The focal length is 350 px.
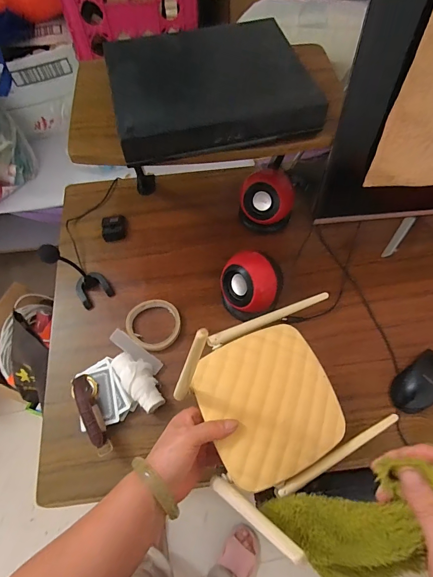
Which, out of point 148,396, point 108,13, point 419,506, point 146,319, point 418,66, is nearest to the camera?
point 419,506

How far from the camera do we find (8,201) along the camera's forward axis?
3.225 feet

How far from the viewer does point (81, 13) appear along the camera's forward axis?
30.86 inches

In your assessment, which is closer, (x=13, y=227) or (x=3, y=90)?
(x=3, y=90)

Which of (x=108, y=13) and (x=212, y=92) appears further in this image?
(x=108, y=13)

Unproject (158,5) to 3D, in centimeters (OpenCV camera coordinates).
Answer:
(-13.4, -65.0, 79.1)

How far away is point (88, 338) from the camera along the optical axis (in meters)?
0.59

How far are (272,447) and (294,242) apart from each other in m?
0.39

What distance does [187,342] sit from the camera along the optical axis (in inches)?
23.19

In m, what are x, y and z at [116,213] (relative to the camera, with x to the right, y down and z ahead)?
(-0.204, -0.152, 0.704)

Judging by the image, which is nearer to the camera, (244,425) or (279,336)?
(244,425)

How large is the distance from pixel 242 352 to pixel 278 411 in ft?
0.27

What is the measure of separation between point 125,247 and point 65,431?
0.34 metres

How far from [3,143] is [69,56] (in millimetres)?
288

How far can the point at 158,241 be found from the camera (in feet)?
2.21

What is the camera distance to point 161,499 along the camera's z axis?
0.35 m

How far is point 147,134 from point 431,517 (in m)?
0.44

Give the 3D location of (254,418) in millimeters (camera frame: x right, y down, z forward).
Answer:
(45, 153, 407)

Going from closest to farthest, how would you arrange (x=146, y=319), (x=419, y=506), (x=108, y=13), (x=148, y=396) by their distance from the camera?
(x=419, y=506), (x=148, y=396), (x=146, y=319), (x=108, y=13)

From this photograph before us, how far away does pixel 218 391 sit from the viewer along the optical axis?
41.3 cm

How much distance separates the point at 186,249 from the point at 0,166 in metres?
0.62

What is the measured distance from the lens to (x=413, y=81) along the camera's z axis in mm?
404

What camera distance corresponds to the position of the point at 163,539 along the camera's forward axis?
104.8 centimetres
